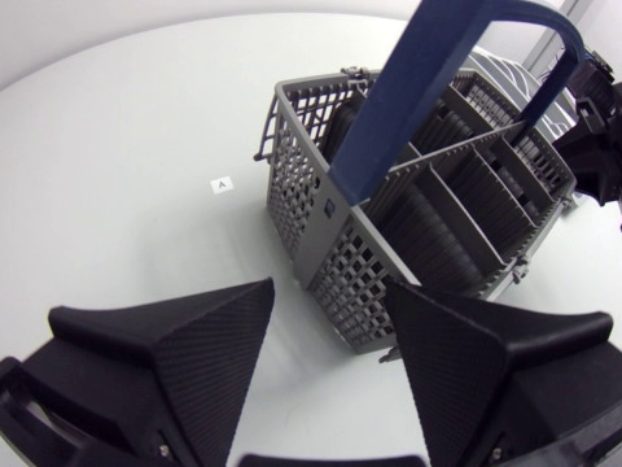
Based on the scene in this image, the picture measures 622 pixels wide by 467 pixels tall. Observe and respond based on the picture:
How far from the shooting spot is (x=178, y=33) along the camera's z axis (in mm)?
358

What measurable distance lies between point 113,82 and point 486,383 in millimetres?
438

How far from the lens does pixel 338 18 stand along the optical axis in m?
0.482

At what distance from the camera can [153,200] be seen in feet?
0.737

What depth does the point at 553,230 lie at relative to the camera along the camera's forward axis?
31.4cm

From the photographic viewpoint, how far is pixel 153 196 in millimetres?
226

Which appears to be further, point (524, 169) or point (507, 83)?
point (507, 83)

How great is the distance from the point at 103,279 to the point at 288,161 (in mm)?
170

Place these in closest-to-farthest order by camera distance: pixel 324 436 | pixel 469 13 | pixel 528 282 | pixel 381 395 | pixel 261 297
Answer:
pixel 469 13 < pixel 261 297 < pixel 324 436 < pixel 381 395 < pixel 528 282

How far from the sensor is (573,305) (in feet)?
0.852

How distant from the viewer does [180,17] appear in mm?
384

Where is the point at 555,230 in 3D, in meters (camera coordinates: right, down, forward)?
(0.348, 0.003, 0.315)

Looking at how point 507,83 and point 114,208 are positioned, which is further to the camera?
point 507,83

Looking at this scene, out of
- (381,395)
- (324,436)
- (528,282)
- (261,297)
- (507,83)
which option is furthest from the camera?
(507,83)

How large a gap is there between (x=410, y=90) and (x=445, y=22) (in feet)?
0.082

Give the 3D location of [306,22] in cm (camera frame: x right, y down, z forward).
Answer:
(-1.5, -38.5, 44.0)

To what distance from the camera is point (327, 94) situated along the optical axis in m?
0.164

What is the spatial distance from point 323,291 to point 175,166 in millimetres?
172

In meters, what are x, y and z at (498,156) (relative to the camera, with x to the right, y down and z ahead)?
(0.157, -0.063, 0.205)

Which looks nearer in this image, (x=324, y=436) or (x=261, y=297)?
(x=261, y=297)

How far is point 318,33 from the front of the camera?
1.394 ft

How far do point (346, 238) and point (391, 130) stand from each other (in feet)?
0.199

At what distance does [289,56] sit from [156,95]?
0.645 ft
